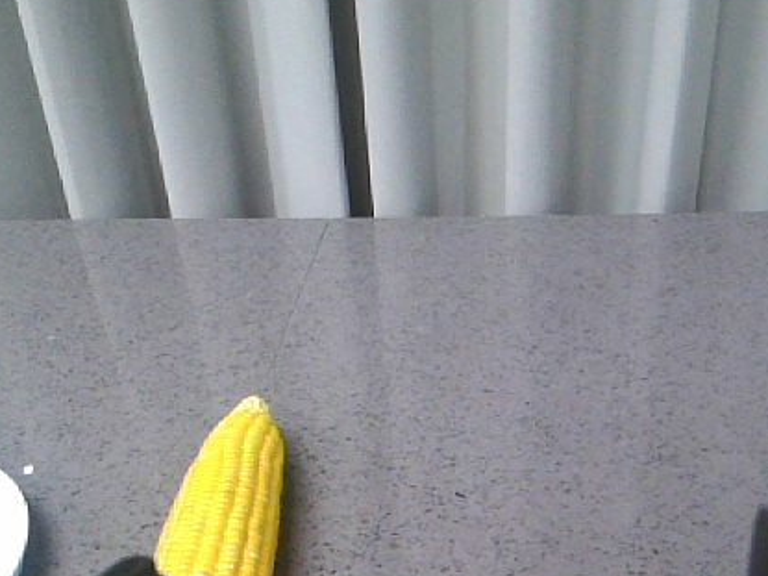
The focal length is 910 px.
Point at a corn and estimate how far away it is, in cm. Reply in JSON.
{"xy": [219, 539], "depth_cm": 37.4}
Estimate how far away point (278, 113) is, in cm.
73.6
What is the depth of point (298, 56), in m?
0.71
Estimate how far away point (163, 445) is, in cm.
50.6
